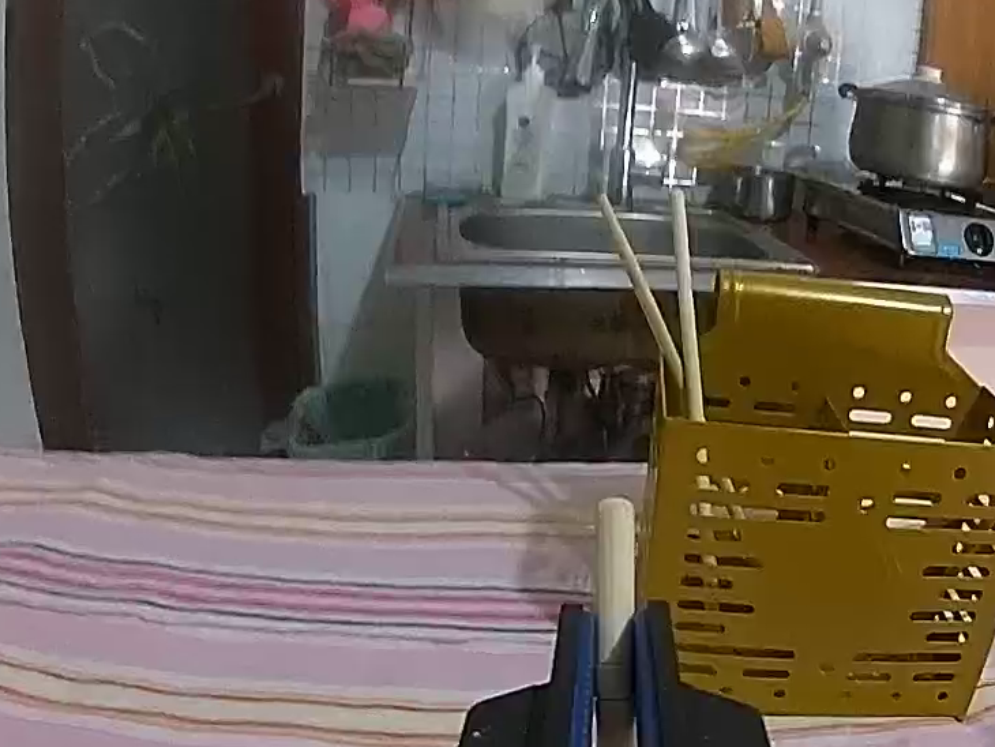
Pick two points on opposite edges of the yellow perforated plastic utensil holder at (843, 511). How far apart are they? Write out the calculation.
Real span ≈ 18.5 cm
Opposite edges: (825, 715), (866, 286)
Span in the image = √((866 - 825)² + (715 - 286)²) = 431 px
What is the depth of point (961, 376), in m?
0.36
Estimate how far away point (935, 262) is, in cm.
122.7
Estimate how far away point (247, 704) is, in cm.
30.5
